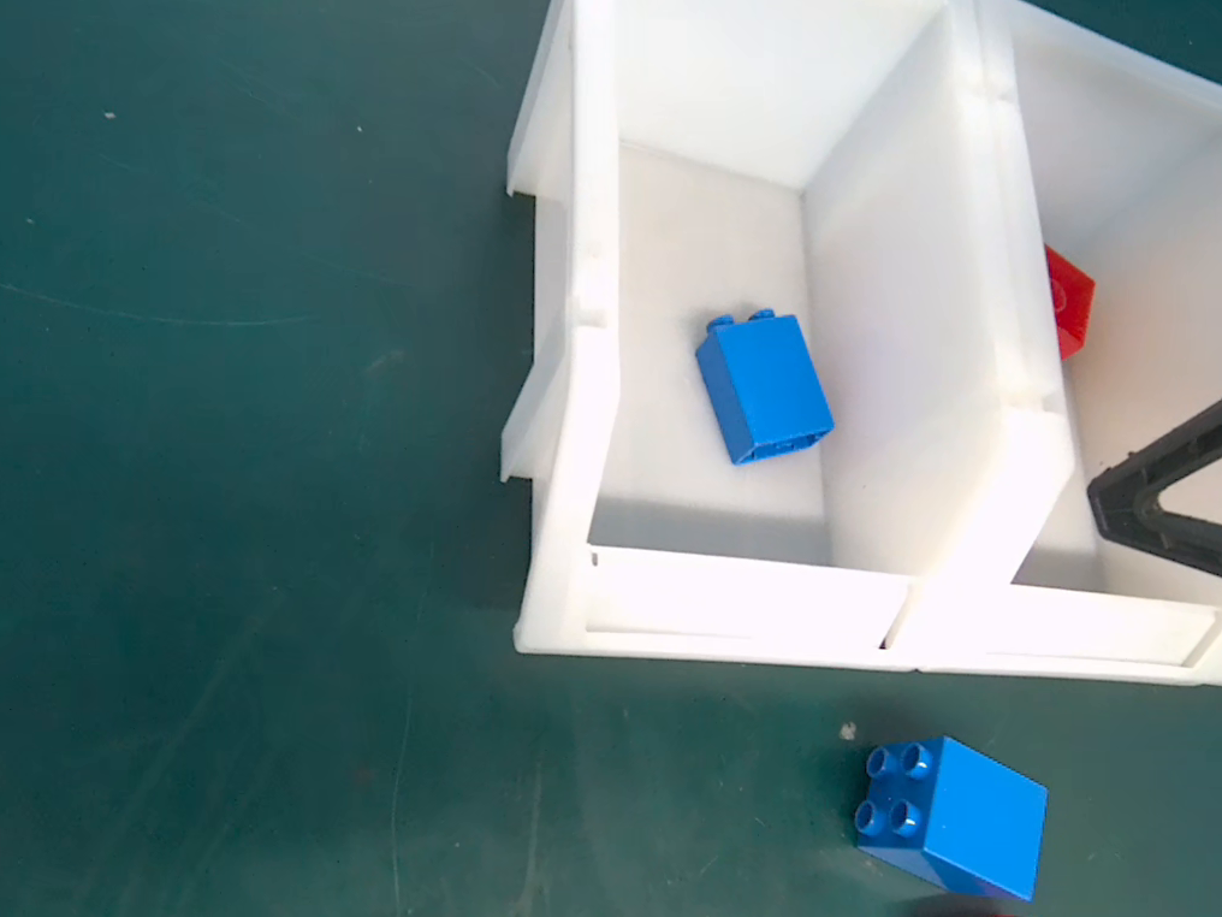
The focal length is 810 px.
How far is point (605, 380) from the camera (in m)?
0.164
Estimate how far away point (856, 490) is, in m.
0.253
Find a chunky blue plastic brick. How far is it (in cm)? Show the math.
Pixel: (949, 818)
Endpoints: (866, 796), (1042, 833)
Apparent size = sqrt((1042 - 866)^2 + (833 - 796)^2) = 180 px
True size ≈ 5.0 cm
Depth = focal length * true size / apparent size = 810 * 5.0 / 180 = 22.5 cm
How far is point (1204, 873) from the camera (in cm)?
29.1
